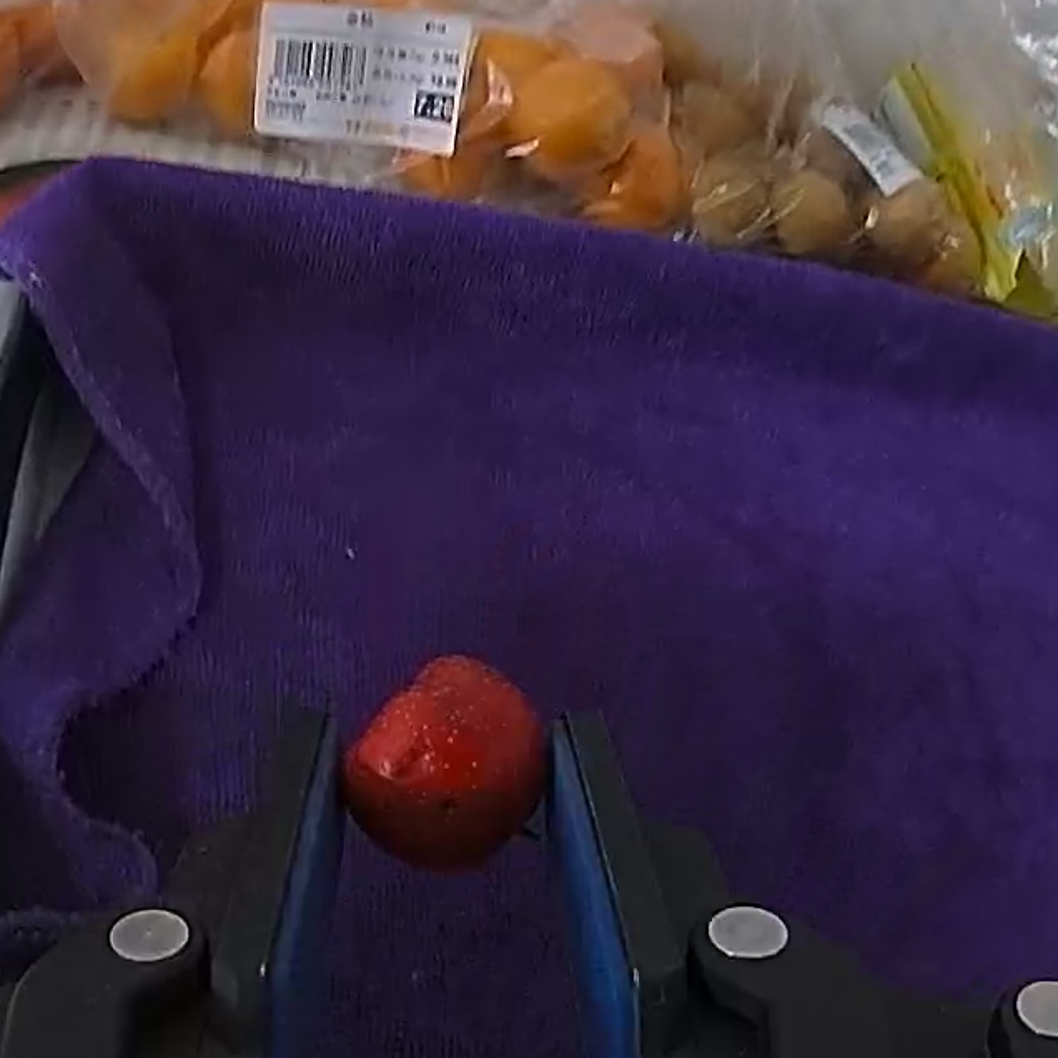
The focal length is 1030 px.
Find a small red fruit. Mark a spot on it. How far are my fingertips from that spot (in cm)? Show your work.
Where the fingertips would meet: at (439, 747), depth ≈ 13.1 cm
Small red fruit: at (444, 769), depth ≈ 10.6 cm
Ahead = object depth − fingertip depth = 10.6 − 13.1 = -2.5 cm
Right of the fingertips ≈ 0.1 cm
Down from the fingertips ≈ -0.4 cm
Straight-line distance = √(ahead² + right² + down²) = √((-2.5)² + 0.1² + (-0.4)²) = 2.5 cm
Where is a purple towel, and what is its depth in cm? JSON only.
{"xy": [824, 529], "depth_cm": 22.0}
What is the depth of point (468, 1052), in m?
0.13
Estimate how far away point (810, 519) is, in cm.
22.0
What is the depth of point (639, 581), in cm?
19.7
